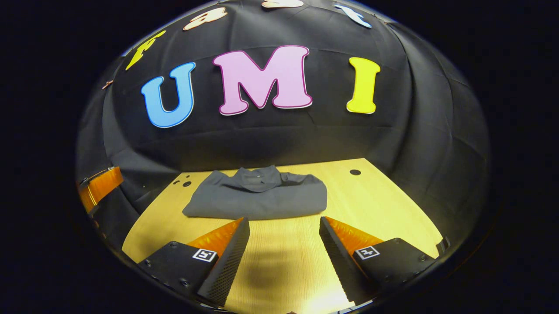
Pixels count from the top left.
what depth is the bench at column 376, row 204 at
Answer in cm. around 35.8 cm
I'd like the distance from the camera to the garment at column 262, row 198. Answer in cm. around 45.5 cm
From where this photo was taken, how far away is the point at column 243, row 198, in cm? around 45.8 cm
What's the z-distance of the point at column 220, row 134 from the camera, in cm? around 54.5 cm
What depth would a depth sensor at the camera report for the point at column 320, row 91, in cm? around 45.2 cm
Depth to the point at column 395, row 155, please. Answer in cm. around 56.9 cm
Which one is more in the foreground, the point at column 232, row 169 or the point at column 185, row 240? the point at column 185, row 240
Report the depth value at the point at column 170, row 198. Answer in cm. around 48.9 cm
